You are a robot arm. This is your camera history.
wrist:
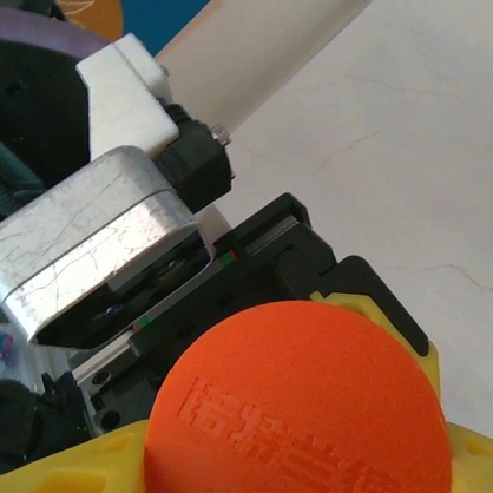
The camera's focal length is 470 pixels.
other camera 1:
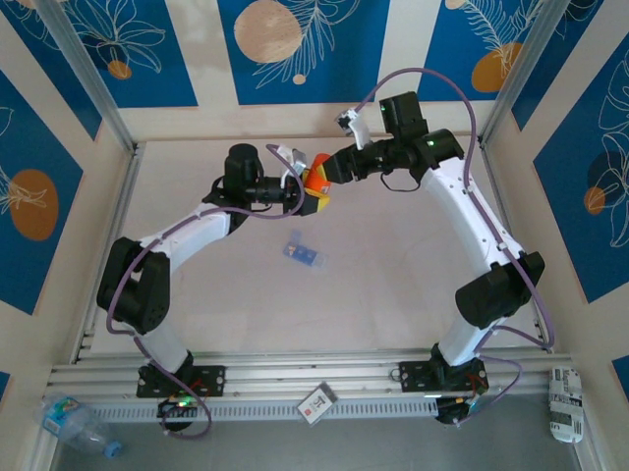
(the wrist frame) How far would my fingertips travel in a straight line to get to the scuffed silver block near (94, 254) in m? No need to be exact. 0.06
